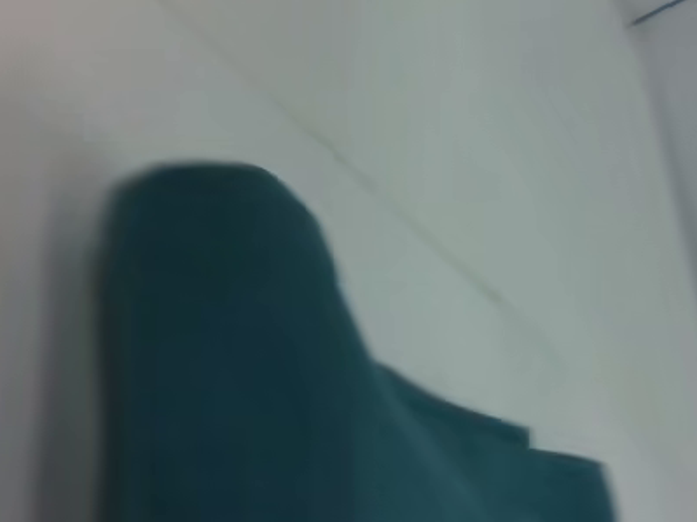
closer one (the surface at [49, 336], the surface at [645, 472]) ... the surface at [49, 336]
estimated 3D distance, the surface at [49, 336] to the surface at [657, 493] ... 48.0 cm
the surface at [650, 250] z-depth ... 86.7 cm
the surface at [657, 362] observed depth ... 75.3 cm
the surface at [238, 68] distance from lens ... 38.0 cm
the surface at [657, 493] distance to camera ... 63.4 cm
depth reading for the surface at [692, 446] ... 75.5 cm
